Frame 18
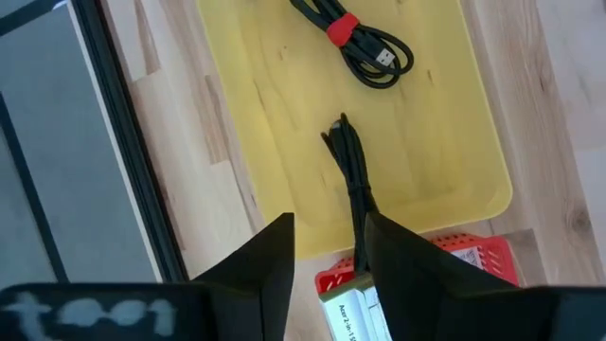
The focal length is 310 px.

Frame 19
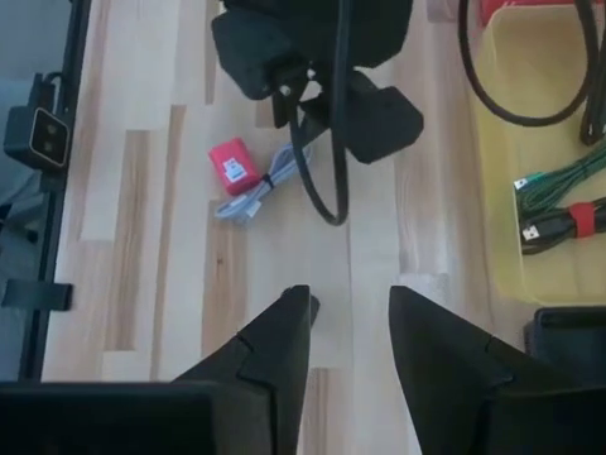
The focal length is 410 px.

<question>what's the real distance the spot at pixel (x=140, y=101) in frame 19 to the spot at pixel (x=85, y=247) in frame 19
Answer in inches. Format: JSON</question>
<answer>{"value_in": 6.1}</answer>
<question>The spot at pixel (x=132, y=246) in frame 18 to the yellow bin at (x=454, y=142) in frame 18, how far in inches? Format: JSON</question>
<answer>{"value_in": 60.2}</answer>
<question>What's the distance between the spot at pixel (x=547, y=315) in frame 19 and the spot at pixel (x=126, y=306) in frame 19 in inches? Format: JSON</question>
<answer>{"value_in": 13.7}</answer>
